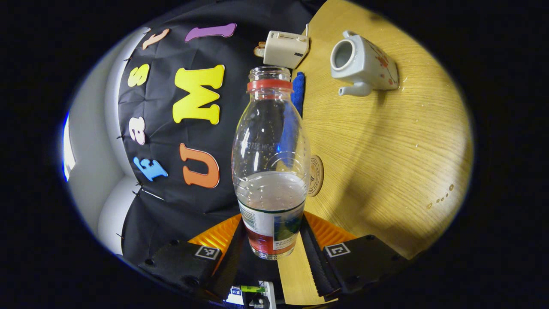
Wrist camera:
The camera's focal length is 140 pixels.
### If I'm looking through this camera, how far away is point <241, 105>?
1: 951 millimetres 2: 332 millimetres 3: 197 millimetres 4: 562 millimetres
4: 562 millimetres

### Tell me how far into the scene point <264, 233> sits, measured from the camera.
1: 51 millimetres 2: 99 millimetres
2: 99 millimetres

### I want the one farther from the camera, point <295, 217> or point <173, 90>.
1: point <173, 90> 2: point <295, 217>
1: point <173, 90>

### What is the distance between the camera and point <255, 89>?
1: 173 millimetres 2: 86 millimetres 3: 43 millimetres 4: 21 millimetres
2: 86 millimetres

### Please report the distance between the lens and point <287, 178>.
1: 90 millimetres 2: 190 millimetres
1: 90 millimetres

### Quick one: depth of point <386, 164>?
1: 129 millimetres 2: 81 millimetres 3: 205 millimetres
1: 129 millimetres

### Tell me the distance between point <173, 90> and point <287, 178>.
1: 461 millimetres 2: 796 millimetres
2: 796 millimetres

